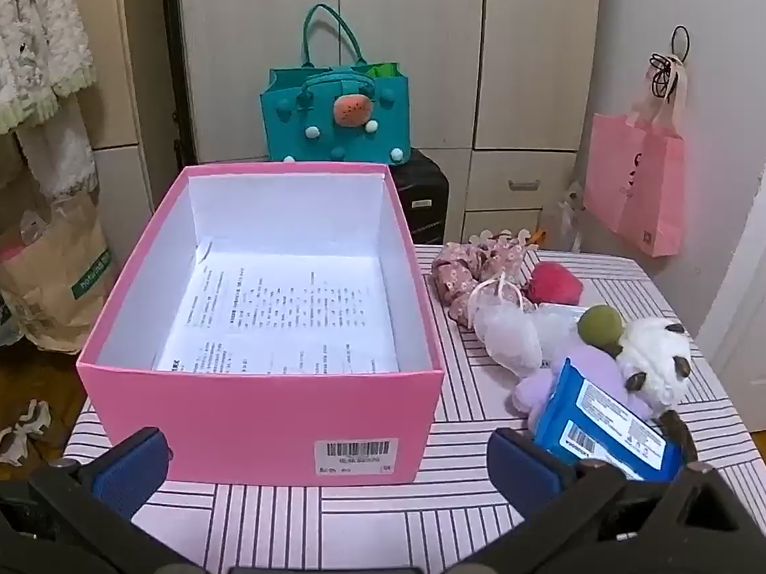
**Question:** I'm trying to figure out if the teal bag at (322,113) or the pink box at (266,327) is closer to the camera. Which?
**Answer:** That's the pink box.

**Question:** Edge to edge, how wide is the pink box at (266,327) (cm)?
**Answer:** The pink box at (266,327): about 20.7 cm.

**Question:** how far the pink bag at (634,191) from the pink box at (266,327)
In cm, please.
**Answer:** Just about 91.6 cm.

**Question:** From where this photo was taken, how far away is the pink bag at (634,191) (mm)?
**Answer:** Looks like 914 mm.

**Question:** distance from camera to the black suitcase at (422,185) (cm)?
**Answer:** Somewhere near 102.2 cm.

